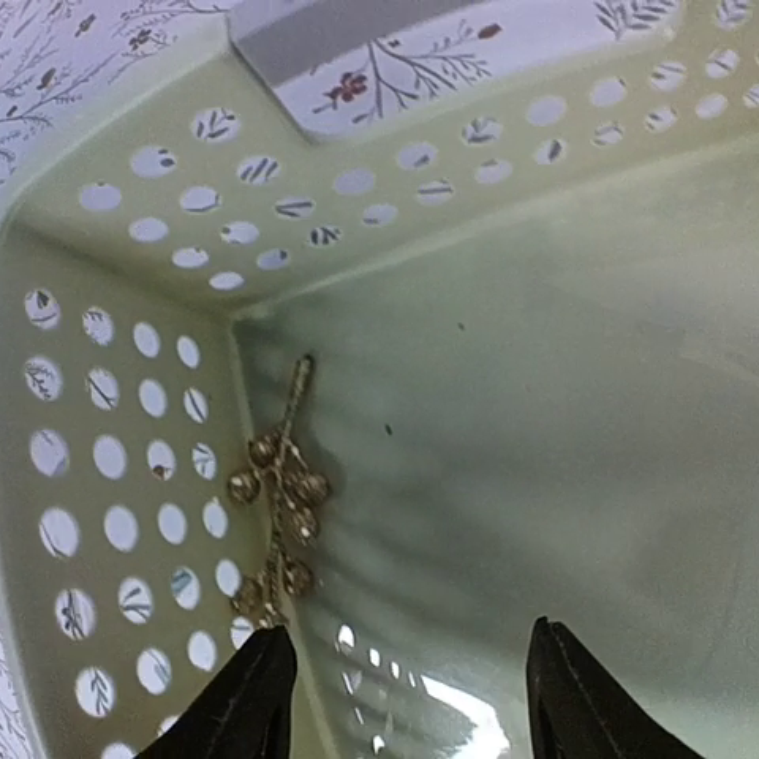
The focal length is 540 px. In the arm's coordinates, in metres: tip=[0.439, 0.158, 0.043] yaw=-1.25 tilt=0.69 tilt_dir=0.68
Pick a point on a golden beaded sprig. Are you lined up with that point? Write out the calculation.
Golden beaded sprig: pixel (294, 490)
Where the gripper would land if lowered straight down: (445, 612)
Gap right in the image ≈ -0.040 m
Gap up in the image ≈ 0.031 m
Image right, in the arm's axes = (cos(yaw), sin(yaw)) = (cos(-1.25), sin(-1.25)) = (0.315, -0.949)
Image up, in the arm's axes = (-sin(yaw), cos(yaw)) = (0.949, 0.315)
Move = gap right × image right + gap up × image up = -0.040 × (0.315, -0.949) + 0.031 × (0.949, 0.315) = (0.017, 0.048) m
Target = tip + move = (0.439, 0.158) + (0.017, 0.048) = (0.456, 0.206) m
Distance to move = √(0.017² + 0.048²) = 0.051 m
Lined up (within 0.02 m)? 0.051 ≥ 0.02, so no
